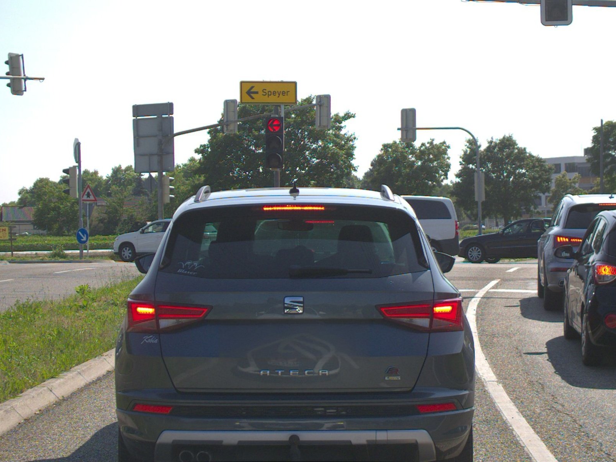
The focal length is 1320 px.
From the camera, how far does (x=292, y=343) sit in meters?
6.04

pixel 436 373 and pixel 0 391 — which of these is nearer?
pixel 436 373

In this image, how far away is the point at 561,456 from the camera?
8009mm

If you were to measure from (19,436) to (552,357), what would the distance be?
20.5 ft

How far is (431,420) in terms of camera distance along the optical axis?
568 cm

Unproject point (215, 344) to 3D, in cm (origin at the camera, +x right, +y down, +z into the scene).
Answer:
(-42, 52, 605)

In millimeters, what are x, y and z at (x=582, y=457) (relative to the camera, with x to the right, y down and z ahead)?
(1652, 1355, 7981)

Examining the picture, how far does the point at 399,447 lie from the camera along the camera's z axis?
235 inches

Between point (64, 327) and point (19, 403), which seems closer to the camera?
point (19, 403)

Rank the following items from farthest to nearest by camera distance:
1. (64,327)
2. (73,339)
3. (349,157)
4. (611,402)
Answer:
(349,157), (64,327), (73,339), (611,402)

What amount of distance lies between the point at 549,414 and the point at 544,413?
15 centimetres

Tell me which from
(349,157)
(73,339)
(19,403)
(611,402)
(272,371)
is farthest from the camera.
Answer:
(349,157)

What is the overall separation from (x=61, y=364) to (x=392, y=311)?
5500 mm

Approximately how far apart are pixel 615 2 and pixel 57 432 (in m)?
20.7

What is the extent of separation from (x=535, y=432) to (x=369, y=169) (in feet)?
210

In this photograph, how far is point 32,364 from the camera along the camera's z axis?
10.8m

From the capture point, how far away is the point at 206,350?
606 centimetres

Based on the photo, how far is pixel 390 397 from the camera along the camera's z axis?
6015 millimetres

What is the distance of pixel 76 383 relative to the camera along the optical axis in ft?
34.9

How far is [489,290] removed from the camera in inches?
913

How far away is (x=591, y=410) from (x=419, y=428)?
12.9 ft

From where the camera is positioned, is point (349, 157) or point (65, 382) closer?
point (65, 382)

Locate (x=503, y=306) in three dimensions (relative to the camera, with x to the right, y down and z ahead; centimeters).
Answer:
(286, 110, 1943)
